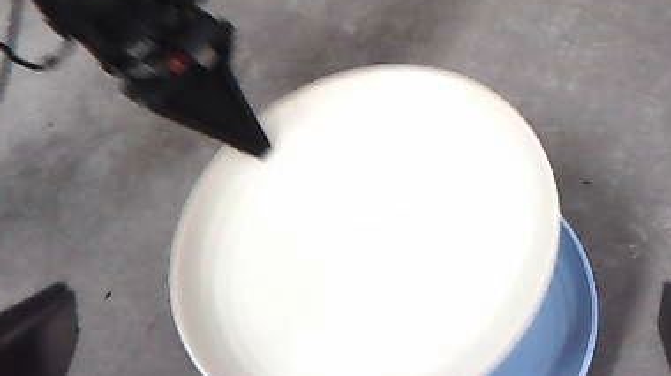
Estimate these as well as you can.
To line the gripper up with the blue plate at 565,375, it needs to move 10.0 cm to the right.
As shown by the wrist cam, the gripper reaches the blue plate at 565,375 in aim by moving down.
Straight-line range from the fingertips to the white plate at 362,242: 27.8 cm.
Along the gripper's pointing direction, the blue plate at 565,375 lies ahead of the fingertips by 22.6 cm.
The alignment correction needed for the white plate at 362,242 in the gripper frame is 0.3 cm to the left and 13.2 cm down.
